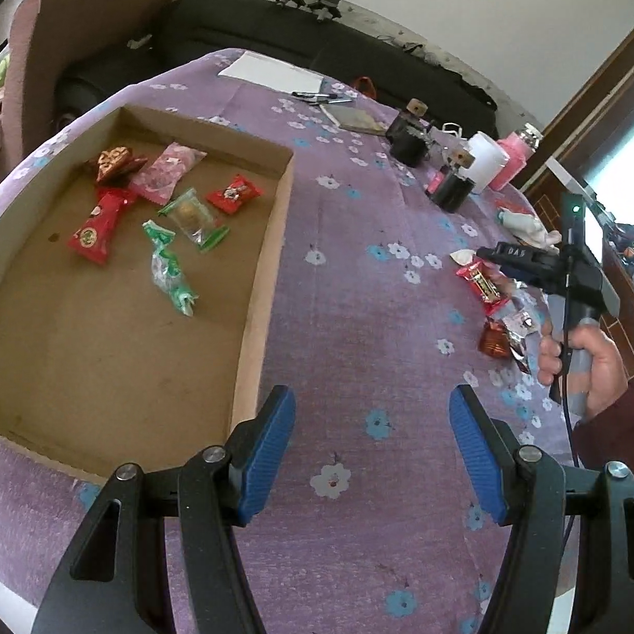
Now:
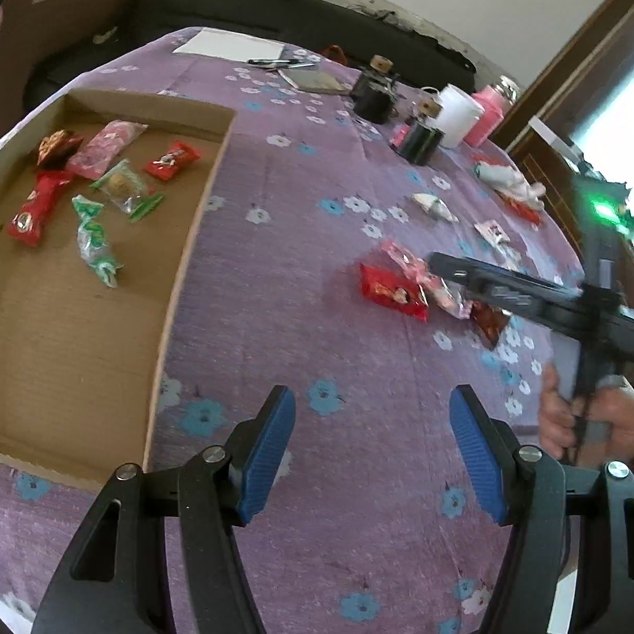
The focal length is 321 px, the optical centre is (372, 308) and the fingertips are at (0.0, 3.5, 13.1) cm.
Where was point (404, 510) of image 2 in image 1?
[437, 522]
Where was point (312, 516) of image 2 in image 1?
[366, 525]
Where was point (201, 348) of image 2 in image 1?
[273, 378]
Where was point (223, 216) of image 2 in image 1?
[285, 255]
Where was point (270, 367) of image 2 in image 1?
[332, 397]
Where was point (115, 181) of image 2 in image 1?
[185, 211]
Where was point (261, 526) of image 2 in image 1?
[325, 533]
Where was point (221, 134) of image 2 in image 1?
[279, 172]
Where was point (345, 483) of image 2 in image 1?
[392, 498]
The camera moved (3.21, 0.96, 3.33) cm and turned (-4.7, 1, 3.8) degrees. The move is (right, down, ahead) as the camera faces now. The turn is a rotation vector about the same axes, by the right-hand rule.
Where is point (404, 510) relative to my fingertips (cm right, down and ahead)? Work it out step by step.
Same point in image 1: (437, 522)
Lens distortion: too large to triangulate
Depth by eye ≈ 16.1 cm
Right of the camera ≈ 1.9 cm
Down from the camera ≈ 11.9 cm
Offset = (right, down, depth) - fingertips = (1.9, 11.9, 16.1) - (0.0, 3.5, 13.1) = (1.9, 8.4, 3.0) cm
Would closing now pinch that exact spot? no
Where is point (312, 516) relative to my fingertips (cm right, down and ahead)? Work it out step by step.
Same point in image 1: (366, 525)
Lens distortion: too large to triangulate
Depth by eye ≈ 13.7 cm
Right of the camera ≈ -3.1 cm
Down from the camera ≈ 10.7 cm
Offset = (right, down, depth) - fingertips = (-3.1, 10.7, 13.7) - (0.0, 3.5, 13.1) = (-3.1, 7.2, 0.6) cm
Would closing now pinch that exact spot? no
